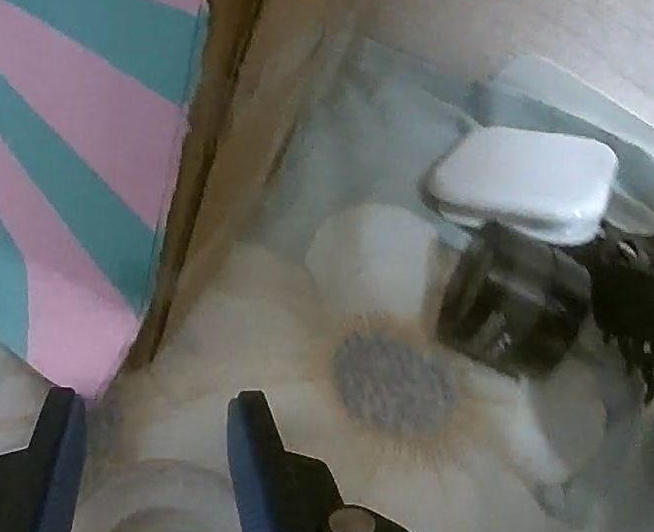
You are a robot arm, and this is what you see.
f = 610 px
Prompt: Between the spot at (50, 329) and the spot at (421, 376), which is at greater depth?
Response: the spot at (421, 376)

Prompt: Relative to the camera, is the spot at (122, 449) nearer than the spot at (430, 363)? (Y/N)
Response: Y

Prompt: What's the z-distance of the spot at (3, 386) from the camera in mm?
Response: approx. 133 millimetres

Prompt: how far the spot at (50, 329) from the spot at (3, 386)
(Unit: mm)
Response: approx. 21 millimetres

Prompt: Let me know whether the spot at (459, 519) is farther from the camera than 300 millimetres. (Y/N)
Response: N

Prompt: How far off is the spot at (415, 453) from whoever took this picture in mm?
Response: approx. 162 millimetres

